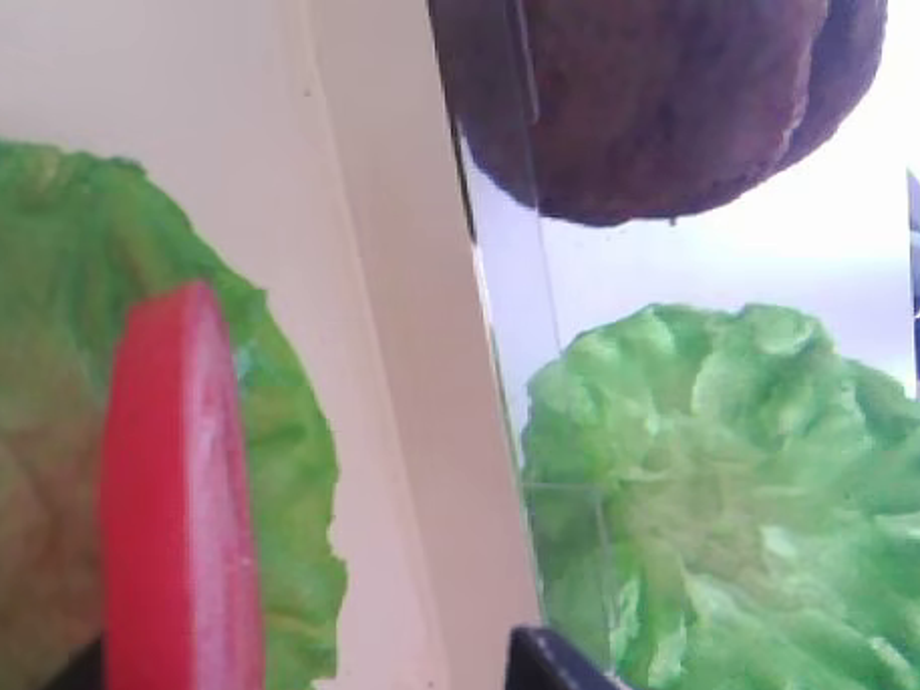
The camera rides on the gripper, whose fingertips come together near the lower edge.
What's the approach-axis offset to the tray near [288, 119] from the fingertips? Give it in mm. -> Around 105 mm
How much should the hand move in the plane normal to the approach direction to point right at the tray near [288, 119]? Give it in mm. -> 8 mm to the left; 58 mm up
